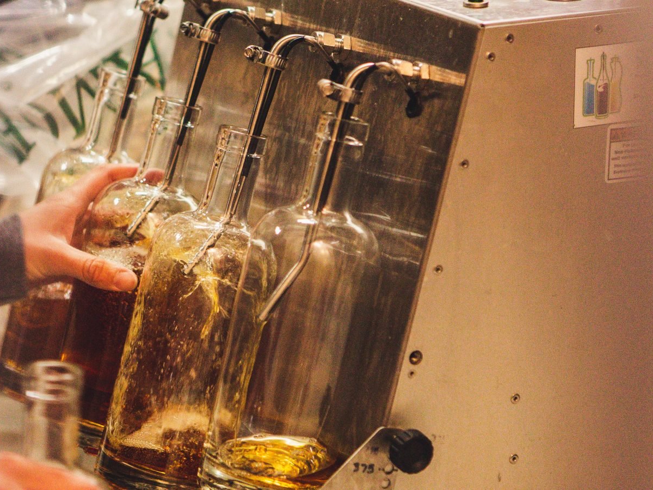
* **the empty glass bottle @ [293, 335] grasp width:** 0.1 metres
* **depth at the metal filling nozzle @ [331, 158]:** 1.2 metres
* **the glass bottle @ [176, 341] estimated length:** 0.3 metres
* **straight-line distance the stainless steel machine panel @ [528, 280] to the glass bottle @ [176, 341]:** 0.3 metres
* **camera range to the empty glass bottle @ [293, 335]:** 1.2 metres
